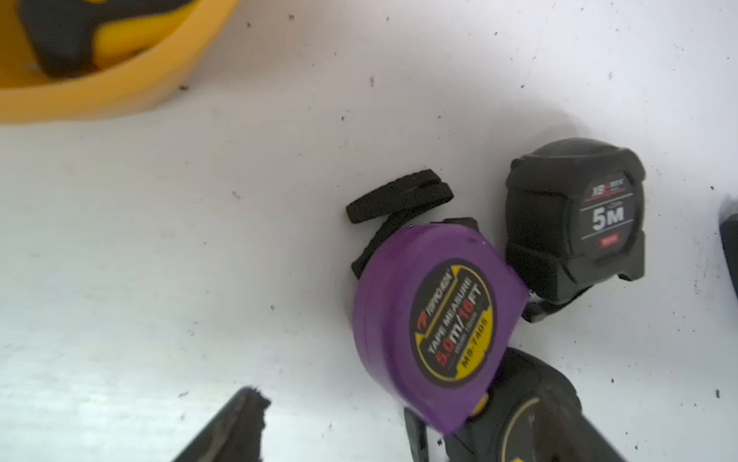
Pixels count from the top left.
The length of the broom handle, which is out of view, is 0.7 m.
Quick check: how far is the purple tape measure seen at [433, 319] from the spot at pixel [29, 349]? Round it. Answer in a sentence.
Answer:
The distance of the purple tape measure seen at [433, 319] from the spot at pixel [29, 349] is about 13 cm.
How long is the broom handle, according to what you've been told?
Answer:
The broom handle is 0.7 m long.
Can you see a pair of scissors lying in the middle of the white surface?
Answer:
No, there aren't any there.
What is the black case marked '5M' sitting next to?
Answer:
It is sitting next to the purple tape measure.
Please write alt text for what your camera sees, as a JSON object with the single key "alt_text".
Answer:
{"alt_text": "A purple tape measure and two black ones close together on a white surface, with part of a yellow container in the corner."}
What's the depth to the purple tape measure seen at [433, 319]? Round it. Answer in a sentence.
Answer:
The purple tape measure seen at [433, 319] has a depth from the camera of 15 cm.
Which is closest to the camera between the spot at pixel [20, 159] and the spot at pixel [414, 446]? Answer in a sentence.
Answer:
Between the spot at pixel [20, 159] and the spot at pixel [414, 446], the one closer to the camera is the spot at pixel [20, 159].
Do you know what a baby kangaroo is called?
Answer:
A baby kangaroo is called a joey.
